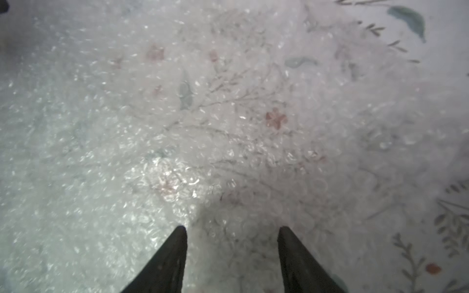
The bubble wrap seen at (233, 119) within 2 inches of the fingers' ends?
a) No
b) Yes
a
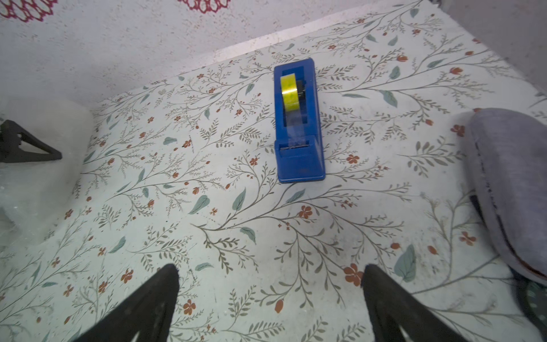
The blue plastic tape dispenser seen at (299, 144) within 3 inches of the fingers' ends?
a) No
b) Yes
a
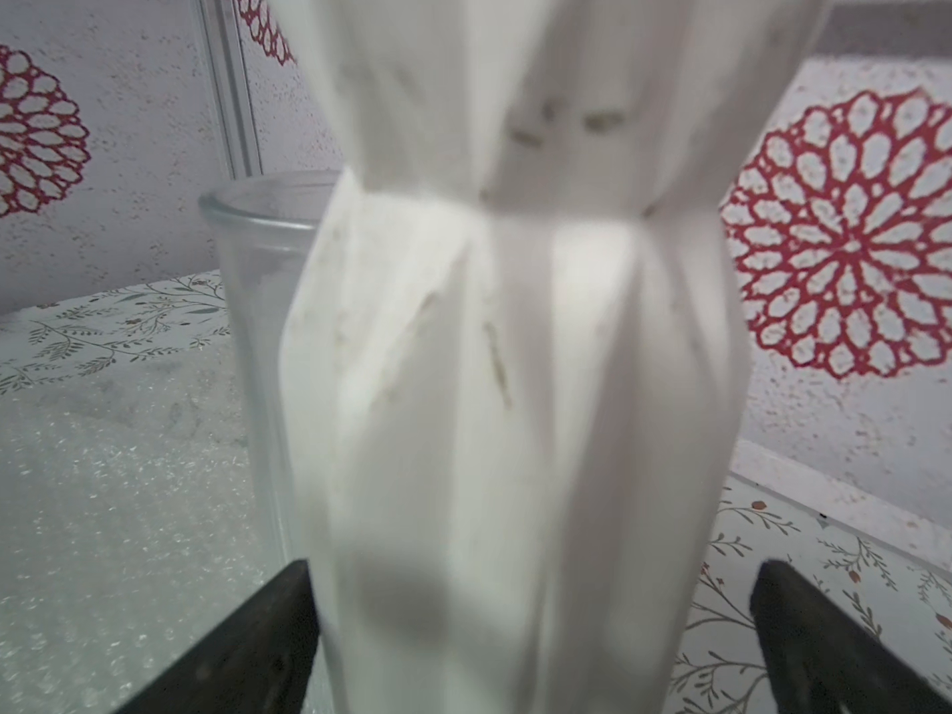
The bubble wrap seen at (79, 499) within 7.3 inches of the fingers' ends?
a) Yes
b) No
b
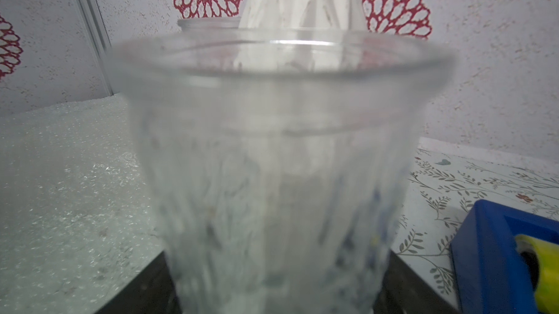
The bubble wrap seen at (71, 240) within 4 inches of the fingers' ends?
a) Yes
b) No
b
